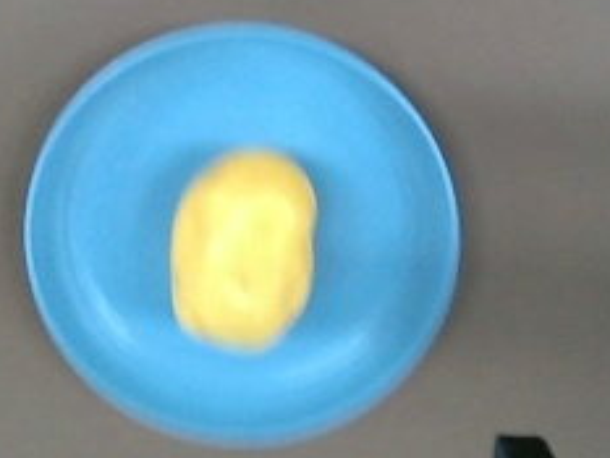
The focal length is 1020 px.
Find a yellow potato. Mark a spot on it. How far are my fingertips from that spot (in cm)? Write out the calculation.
Where the fingertips would meet: at (204, 456), depth ≈ 16.4 cm
Yellow potato: at (244, 247), depth ≈ 43.2 cm
Ahead = object depth - fingertip depth = 43.2 - 16.4 = 26.8 cm
Right of the fingertips ≈ 0.0 cm
Down from the fingertips ≈ 0.8 cm
Total distance = sqrt(ahead^2 + right^2 + down^2) = sqrt(26.8^2 + 0.0^2 + 0.8^2) = 26.8 cm
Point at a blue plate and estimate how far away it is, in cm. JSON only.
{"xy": [108, 242], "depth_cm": 47.9}
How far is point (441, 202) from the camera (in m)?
0.47
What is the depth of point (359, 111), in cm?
46.9
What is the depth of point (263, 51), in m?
0.47
